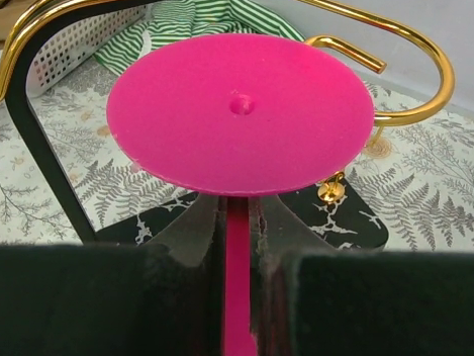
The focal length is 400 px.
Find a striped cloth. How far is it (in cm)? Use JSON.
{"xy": [193, 15], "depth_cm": 66.4}
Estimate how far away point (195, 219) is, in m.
0.09
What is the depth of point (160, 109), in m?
0.11
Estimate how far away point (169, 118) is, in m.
0.11
